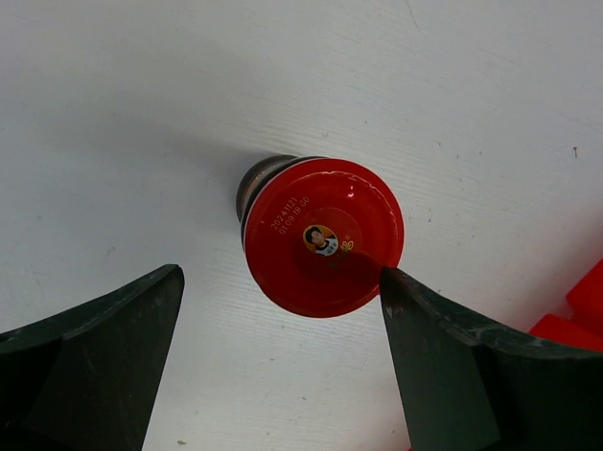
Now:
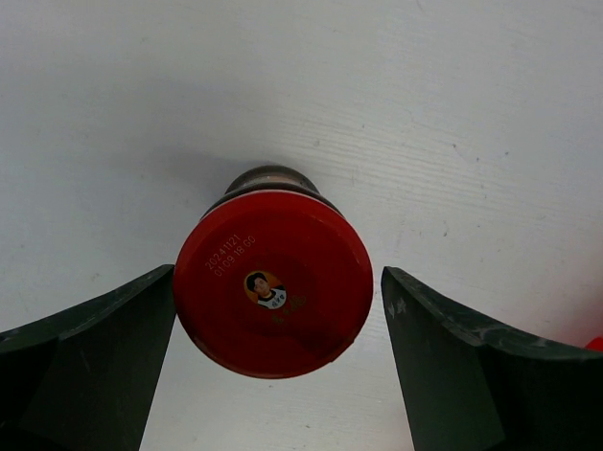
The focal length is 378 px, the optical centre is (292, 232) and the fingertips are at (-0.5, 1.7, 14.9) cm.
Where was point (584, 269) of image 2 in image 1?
[538, 254]
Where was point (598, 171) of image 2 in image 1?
[551, 172]
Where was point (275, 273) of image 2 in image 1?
[328, 225]
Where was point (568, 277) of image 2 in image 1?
[526, 261]
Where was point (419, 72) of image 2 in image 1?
[413, 79]
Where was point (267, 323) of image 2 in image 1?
[322, 268]
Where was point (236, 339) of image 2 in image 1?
[295, 281]
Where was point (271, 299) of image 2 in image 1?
[326, 247]
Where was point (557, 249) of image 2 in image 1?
[518, 236]
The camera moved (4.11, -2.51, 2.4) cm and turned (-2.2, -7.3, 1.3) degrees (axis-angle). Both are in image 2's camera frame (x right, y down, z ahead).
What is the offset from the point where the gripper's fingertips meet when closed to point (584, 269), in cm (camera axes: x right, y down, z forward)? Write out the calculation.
In image 1: (538, 254)
Lens distortion: small
With the camera's turn undone = (538, 254) rotated by (2.2, 7.3, -1.3) degrees = (613, 234)
Parallax in y = 234 - 269 = -35 px
Pixels from centre = 234 - 232 = 2 px
Depth = (focal length · move down - pixels from centre · move ahead) / parallax = (378 · (-2.51) - 2 · 2.4) / (-35) = (-948.78 - 4.8) / (-35) = -953.58 / (-35) = 27.2 cm
Right of the camera ≈ 21.3 cm
Down from the camera ≈ 2.7 cm
Offset = (right, down, depth) - fingertips = (21.3, 2.7, 27.2) - (-0.5, 1.7, 14.9) = (21.8, 1.0, 12.3) cm
If I closed now, would that point be between the fingertips? no
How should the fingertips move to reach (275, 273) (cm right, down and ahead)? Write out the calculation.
In image 1: (328, 225)
Lens distortion: small
With the camera's turn undone = (328, 225) rotated by (2.2, 7.3, -1.3) degrees = (377, 209)
Parallax in x = 377 - 275 = 102 px
Pixels from centre = 377 - 292 = 85 px
Depth = (focal length · move right - pixels from centre · move ahead) / parallax = (378 · 4.11 - 85 · 2.4) / 102 = (1553.58 - 204) / 102 = 1349.58 / 102 = 13.2 cm
Right of the camera = (x - centre x) · depth / focal length = (275 - 292) · 13.2 / 378 = -0.6 cm
Down from the camera = (y - centre y) · depth / focal length = (273 - 232) · 13.2 / 378 = 1.4 cm
Offset = (right, down, depth) - fingertips = (-0.6, 1.4, 13.2) - (-0.5, 1.7, 14.9) = (-0.1, -0.3, -1.7) cm
If I closed now, would that point be between the fingertips? maybe
